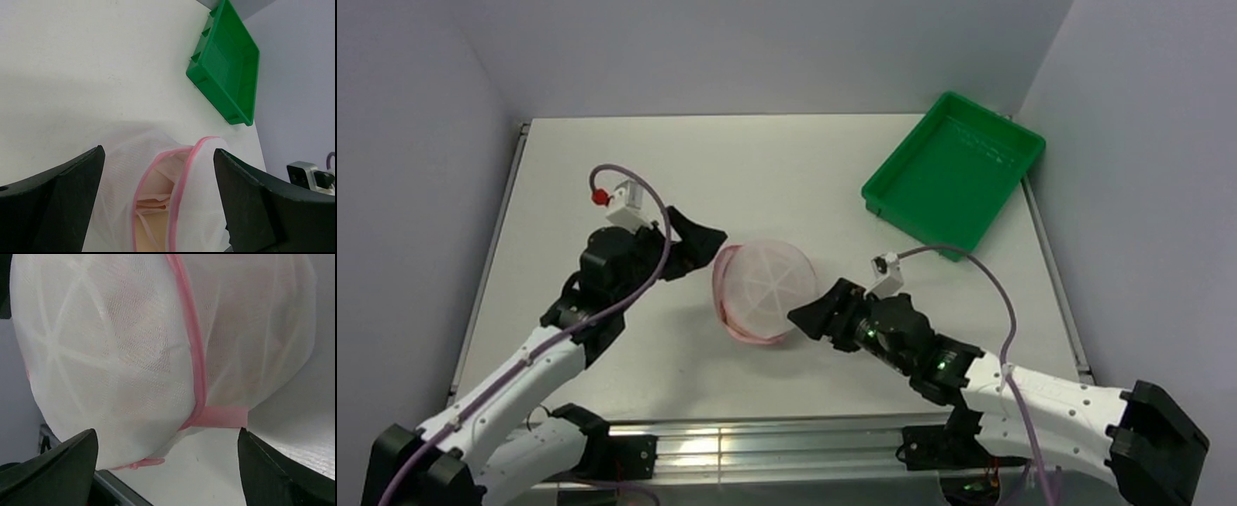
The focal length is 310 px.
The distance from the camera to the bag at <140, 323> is 13 centimeters.
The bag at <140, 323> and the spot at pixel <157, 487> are 27 centimeters apart.
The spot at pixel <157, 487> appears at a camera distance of 35 centimeters.
